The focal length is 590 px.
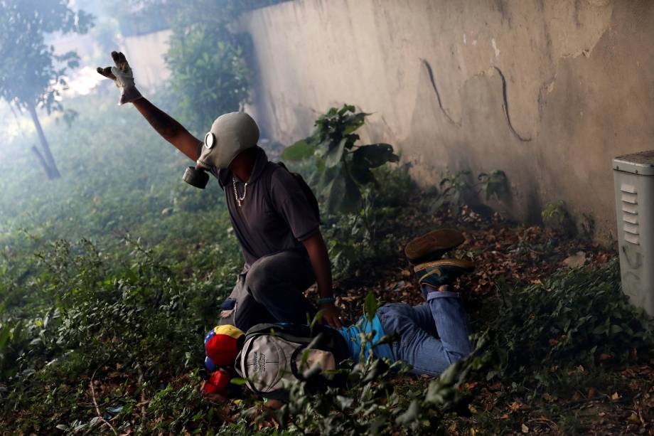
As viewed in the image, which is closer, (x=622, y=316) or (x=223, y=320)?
(x=622, y=316)

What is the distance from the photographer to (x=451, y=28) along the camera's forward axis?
4.89m

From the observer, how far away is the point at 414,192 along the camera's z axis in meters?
5.98

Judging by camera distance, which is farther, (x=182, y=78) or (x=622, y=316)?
(x=182, y=78)

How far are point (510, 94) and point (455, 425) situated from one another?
2.63 m

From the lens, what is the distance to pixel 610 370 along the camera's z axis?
2.89 meters

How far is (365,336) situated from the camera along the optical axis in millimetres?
1949

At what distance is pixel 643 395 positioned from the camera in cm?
268

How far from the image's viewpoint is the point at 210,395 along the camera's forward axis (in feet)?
10.4

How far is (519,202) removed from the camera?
15.3 ft

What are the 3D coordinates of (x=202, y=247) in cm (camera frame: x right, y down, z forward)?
(-128, 30, 612)

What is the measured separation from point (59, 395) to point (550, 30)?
12.5 ft

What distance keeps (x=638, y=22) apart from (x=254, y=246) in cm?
247

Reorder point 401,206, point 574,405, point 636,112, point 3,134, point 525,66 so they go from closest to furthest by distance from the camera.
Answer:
point 574,405
point 636,112
point 525,66
point 401,206
point 3,134

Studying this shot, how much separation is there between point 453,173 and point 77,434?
12.1 feet

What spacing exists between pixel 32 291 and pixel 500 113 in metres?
4.54

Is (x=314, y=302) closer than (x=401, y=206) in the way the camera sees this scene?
Yes

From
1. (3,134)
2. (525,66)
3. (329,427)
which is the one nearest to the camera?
(329,427)

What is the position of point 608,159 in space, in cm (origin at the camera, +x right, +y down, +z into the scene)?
(176, -36, 370)

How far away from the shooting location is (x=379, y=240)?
488cm

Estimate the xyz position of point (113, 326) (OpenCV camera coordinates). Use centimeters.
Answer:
(-141, 72, 391)

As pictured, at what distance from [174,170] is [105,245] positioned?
3444 mm

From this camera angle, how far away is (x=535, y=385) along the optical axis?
2883mm
